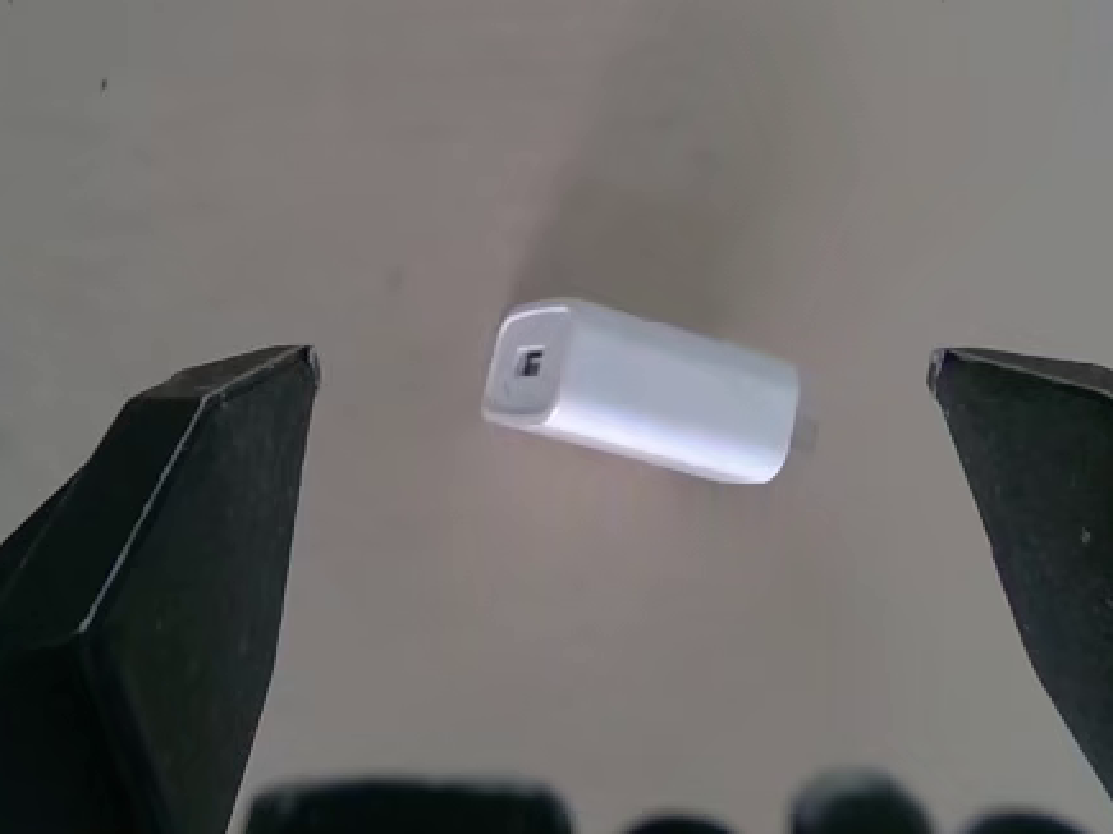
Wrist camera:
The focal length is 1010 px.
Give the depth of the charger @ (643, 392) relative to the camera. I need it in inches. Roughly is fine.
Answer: ~7in
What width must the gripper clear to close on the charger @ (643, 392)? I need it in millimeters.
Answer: ~25mm
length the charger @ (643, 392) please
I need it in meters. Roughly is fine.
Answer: ~0.06m
